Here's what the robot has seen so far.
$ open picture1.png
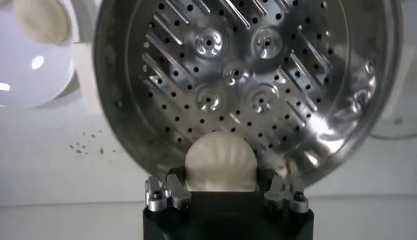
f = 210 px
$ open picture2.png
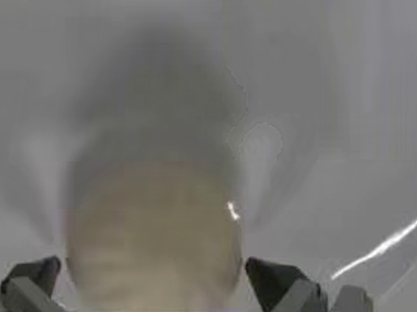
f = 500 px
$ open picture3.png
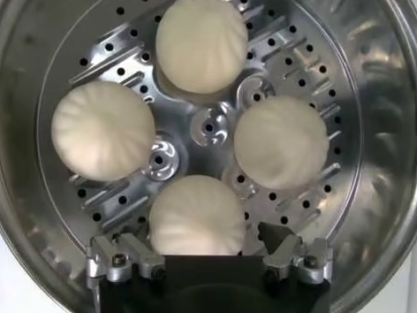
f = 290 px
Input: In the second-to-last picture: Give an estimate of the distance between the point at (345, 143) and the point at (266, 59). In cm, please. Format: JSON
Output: {"value_cm": 5.9}
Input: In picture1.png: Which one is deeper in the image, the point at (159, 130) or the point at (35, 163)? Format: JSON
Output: {"value": "point at (35, 163)"}
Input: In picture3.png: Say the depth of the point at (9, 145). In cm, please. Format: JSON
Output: {"value_cm": 18.1}
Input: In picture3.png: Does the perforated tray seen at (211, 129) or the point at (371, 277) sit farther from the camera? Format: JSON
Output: {"value": "perforated tray seen at (211, 129)"}
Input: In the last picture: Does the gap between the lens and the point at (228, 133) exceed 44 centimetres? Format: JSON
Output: {"value": false}
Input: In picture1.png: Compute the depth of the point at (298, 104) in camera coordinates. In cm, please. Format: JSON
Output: {"value_cm": 29.2}
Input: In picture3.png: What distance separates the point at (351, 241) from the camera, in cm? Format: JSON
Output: {"value_cm": 22.5}
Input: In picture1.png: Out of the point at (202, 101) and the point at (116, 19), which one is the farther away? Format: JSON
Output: {"value": "point at (202, 101)"}
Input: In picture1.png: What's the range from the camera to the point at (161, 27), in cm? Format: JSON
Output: {"value_cm": 25.5}
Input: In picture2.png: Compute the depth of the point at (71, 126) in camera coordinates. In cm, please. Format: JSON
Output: {"value_cm": 23.7}
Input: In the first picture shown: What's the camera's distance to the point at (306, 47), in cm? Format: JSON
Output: {"value_cm": 26.4}
